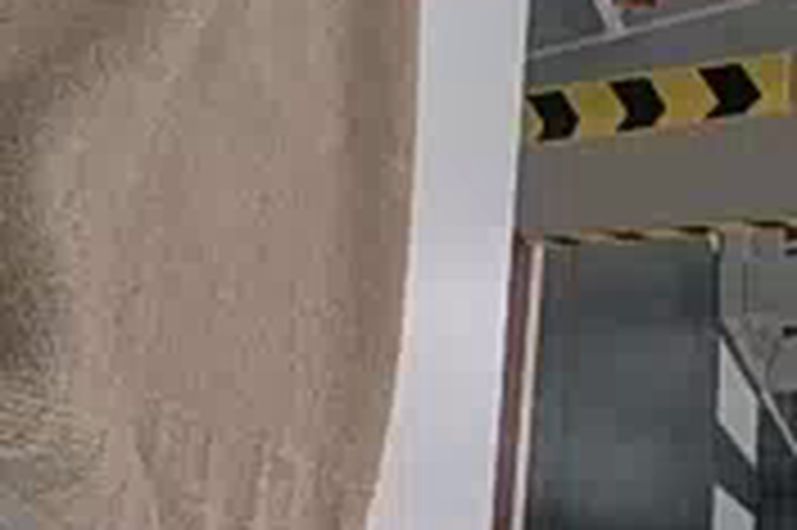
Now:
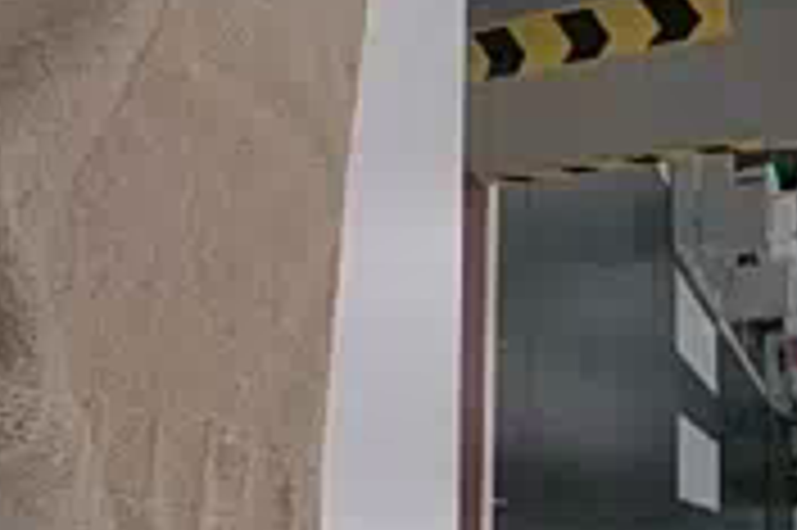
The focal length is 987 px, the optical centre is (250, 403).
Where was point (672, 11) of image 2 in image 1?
[731, 84]
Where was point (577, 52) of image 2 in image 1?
[632, 120]
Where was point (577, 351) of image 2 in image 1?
[614, 415]
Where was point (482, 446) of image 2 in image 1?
[513, 506]
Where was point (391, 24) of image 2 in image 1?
[445, 110]
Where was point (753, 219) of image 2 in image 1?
out of view
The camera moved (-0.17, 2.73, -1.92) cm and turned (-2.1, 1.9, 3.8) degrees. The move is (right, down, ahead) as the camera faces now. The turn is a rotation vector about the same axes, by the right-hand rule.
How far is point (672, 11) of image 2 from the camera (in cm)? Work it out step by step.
In image 1: (731, 84)
Lens distortion: small
Without the rotation = (731, 84) rotated by (2.1, -1.9, -3.8) degrees = (674, 19)
Shift in y = 19 - 11 = 8 px, too small to triangulate
Depth ~ 209.5 cm
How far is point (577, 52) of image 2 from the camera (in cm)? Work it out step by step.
In image 1: (632, 120)
Lens distortion: small
Without the rotation = (632, 120) rotated by (2.1, -1.9, -3.8) degrees = (578, 60)
Shift in y = 60 - 52 = 8 px, too small to triangulate
Depth ~ 221.8 cm
